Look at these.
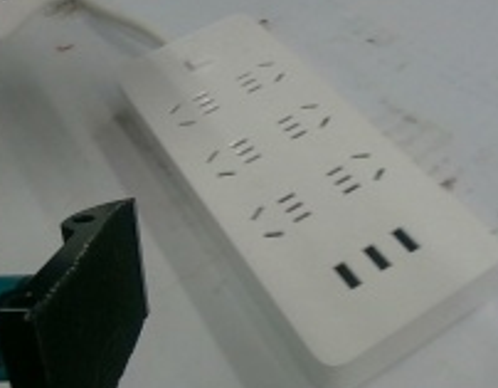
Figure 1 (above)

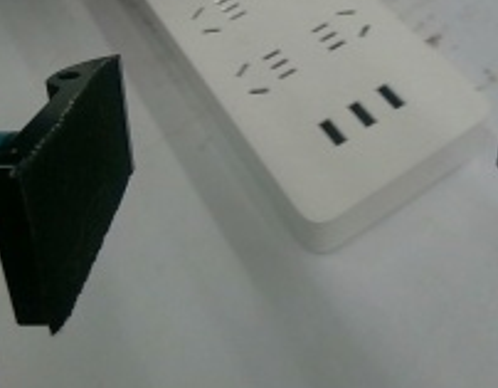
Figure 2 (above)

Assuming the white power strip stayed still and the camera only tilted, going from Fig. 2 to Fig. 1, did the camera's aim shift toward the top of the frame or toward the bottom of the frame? Toward the top of the frame
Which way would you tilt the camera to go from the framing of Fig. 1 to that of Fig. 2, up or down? Down
